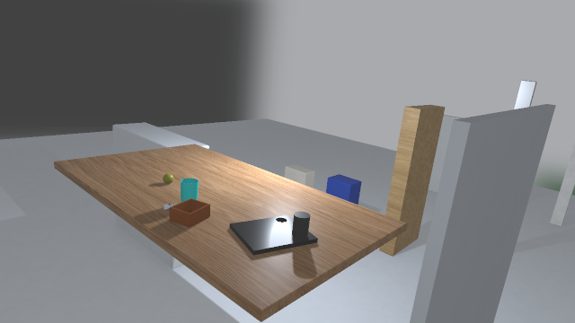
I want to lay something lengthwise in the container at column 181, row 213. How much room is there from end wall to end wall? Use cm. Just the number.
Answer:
8.3
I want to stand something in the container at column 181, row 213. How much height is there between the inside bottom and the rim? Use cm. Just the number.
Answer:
3.8
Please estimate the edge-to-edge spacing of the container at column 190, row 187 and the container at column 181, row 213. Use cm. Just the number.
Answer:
2.8
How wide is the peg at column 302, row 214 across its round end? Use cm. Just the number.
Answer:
4.7
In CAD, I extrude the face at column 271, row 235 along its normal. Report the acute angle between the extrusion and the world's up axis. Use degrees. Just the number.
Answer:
0
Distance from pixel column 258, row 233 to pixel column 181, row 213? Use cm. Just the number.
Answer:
23.4
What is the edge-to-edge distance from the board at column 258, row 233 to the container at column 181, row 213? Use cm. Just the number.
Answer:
8.9
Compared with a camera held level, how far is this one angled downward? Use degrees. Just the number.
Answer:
16
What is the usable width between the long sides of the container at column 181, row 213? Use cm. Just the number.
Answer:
6.7
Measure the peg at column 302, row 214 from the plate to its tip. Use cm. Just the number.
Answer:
6.2
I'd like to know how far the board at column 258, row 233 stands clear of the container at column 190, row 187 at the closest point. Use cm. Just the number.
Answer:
18.8
